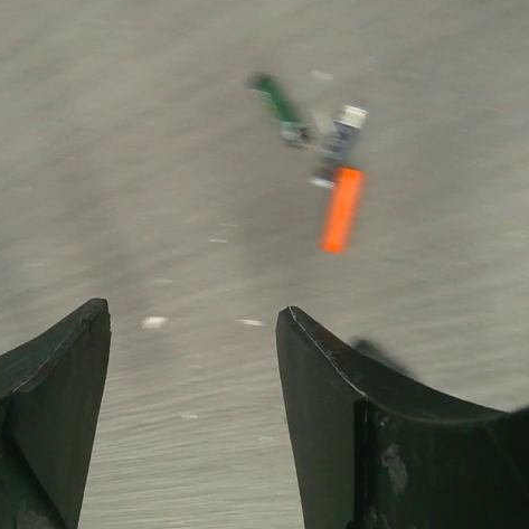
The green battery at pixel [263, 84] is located 15.9cm from the end effector's fingertips.
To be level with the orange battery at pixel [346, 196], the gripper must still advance 10.3cm.
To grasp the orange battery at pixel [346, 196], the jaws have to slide right.
